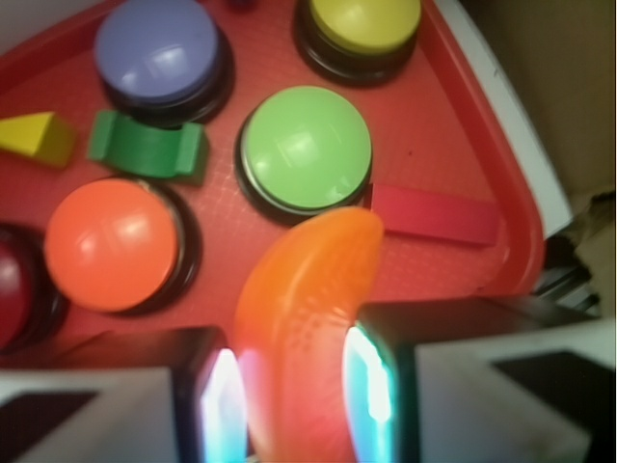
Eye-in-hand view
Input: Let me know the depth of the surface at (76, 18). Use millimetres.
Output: 194
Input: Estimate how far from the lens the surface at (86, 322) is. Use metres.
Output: 0.191
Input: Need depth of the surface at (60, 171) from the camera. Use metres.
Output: 0.197
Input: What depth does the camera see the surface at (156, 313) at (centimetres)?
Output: 19.7
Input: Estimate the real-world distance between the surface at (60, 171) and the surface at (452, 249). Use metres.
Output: 0.268
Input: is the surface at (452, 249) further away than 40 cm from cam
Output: no
